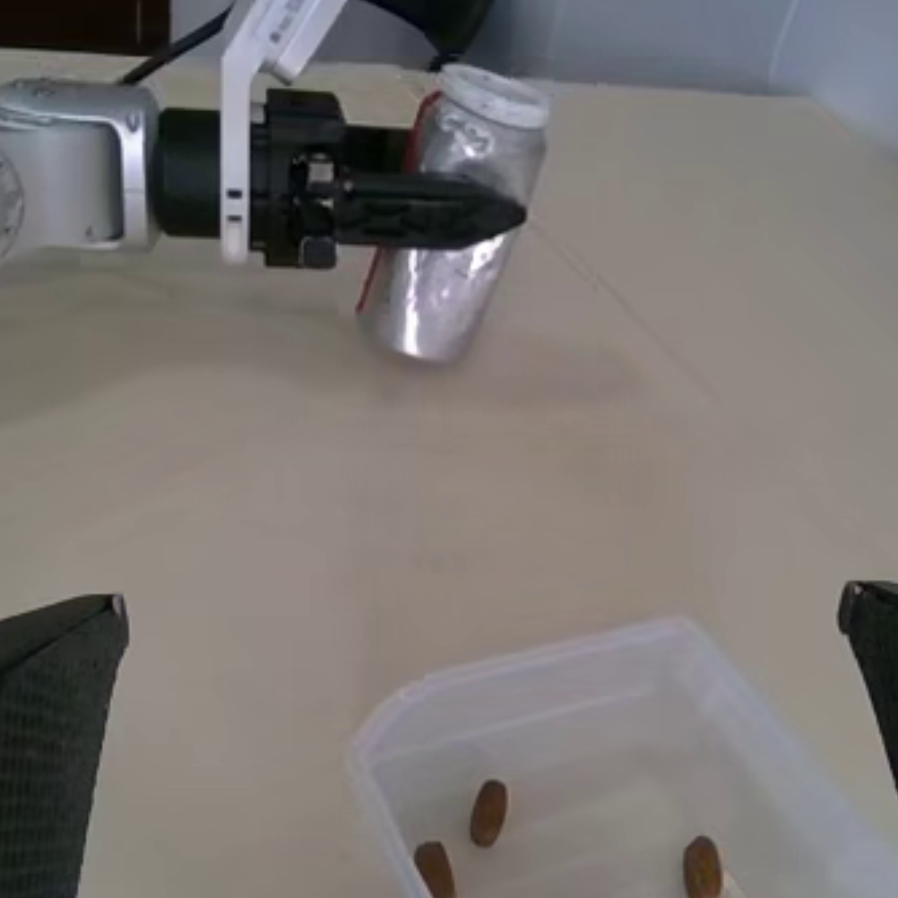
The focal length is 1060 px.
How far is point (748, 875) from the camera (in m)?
0.30
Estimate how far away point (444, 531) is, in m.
0.39
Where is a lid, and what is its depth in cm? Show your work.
Pixel: (487, 92)
Edge pixels: (438, 78), (548, 115)
Span in pixels = sqrt((548 - 438)^2 + (115 - 78)^2) = 116 px
Actual span: about 4.3 cm
Distance from the camera = focal length * actual span / span in pixels = 1060 * 4.3 / 116 = 39.3 cm
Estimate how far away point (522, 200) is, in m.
0.41
